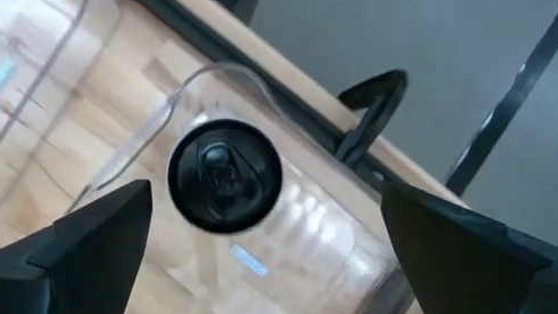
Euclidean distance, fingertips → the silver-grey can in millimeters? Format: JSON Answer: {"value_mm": 65}
